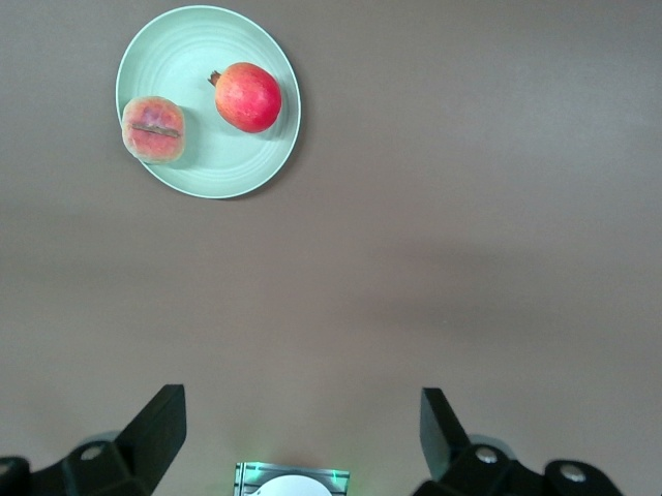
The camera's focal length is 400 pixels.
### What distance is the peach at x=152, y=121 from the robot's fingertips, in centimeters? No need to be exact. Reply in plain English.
The peach at x=152, y=121 lies roughly 41 cm from the fingertips.

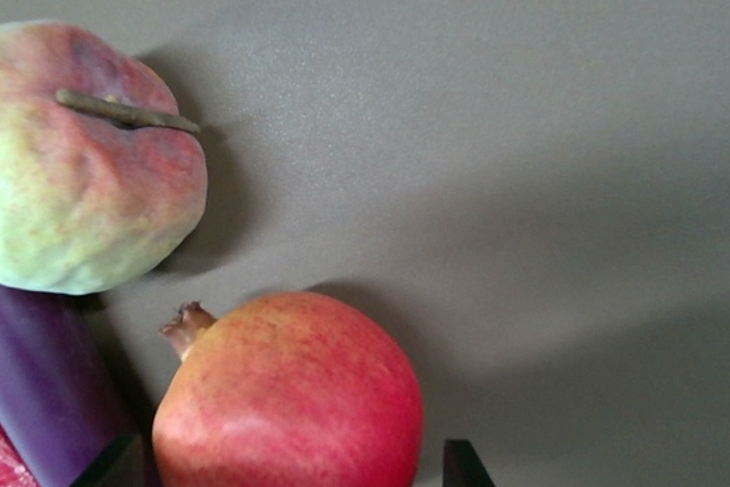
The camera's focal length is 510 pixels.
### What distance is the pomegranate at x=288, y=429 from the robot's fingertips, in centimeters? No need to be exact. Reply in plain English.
The pomegranate at x=288, y=429 lies roughly 5 cm from the fingertips.

